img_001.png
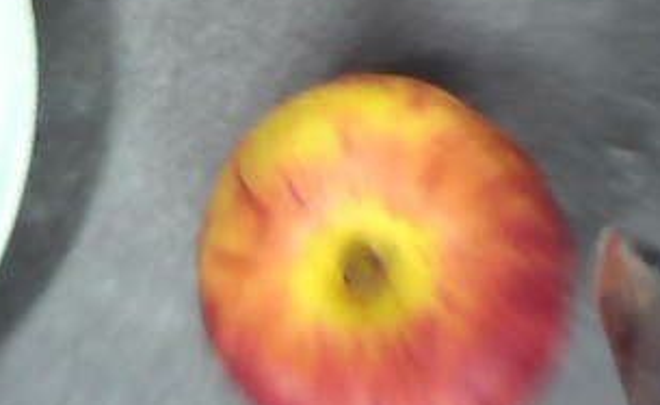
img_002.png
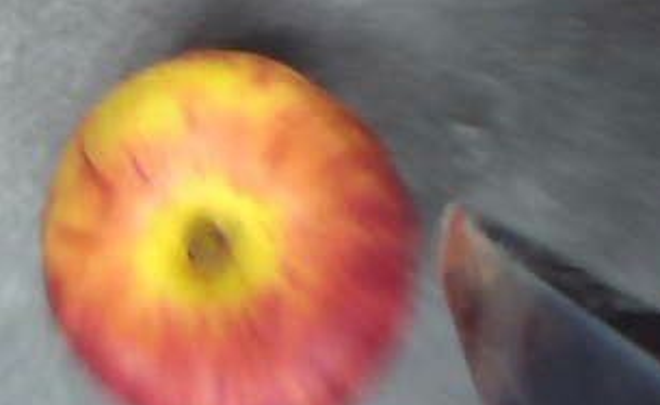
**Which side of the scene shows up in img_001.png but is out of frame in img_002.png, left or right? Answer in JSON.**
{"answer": "left"}

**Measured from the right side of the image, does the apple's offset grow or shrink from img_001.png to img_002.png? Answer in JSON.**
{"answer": "grow"}

